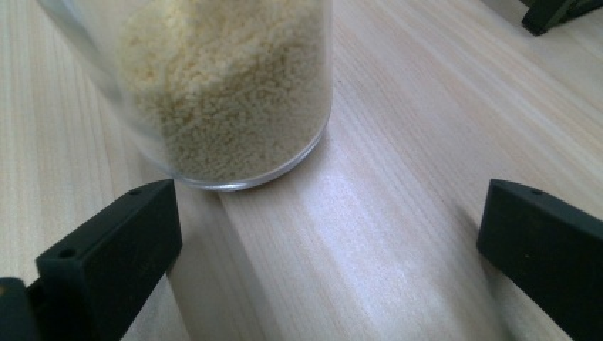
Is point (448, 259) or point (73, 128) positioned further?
point (73, 128)

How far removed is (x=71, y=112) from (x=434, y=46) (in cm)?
10.8

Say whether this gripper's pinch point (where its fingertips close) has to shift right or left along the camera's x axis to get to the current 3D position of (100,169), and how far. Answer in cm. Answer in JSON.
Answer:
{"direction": "left", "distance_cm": 6.0}

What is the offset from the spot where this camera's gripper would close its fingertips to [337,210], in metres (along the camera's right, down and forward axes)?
(-0.001, 0.003, -0.042)

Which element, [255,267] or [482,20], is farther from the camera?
[482,20]

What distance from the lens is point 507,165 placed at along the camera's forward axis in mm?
73

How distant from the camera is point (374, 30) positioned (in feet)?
0.321

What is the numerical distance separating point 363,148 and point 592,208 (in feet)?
0.168

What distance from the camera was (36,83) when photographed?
0.094m

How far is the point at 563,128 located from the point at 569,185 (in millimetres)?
16

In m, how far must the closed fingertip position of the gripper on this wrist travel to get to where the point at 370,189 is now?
0.041

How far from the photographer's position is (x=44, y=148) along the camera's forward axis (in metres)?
0.082

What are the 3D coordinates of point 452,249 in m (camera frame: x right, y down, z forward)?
(0.032, 0.017, 0.065)

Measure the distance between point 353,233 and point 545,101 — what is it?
0.064 metres

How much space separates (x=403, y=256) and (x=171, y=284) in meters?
0.049

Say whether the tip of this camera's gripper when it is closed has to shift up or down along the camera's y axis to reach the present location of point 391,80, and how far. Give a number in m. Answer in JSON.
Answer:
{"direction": "up", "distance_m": 0.032}

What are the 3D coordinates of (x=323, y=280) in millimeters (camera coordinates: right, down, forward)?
(5, 23, 63)

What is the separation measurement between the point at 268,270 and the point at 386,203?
3.0cm

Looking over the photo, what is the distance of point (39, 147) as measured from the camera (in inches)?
3.24

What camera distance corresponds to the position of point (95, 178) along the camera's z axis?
3.03 inches

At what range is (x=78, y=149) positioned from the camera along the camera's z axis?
81 mm

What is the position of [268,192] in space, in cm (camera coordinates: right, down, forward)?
(-0.8, 0.5, 7.3)

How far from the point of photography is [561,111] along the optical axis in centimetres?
8.0

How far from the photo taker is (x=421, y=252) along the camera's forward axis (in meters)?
0.065
